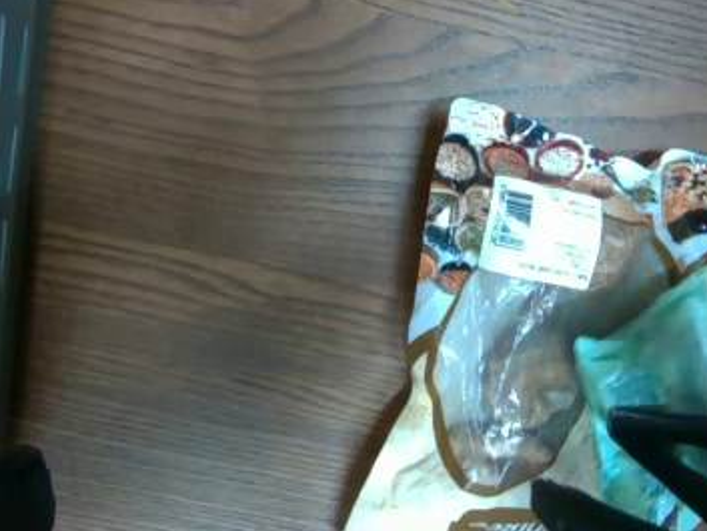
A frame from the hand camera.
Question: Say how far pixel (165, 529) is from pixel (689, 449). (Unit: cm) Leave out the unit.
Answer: 24.4

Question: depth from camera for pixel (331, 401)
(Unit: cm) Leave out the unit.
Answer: 31.3

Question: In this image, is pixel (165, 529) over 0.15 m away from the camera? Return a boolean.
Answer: true

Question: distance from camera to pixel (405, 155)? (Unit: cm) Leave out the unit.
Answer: 29.5

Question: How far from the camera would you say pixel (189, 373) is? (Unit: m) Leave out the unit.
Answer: 0.312

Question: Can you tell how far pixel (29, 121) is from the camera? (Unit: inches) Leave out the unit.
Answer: 11.1

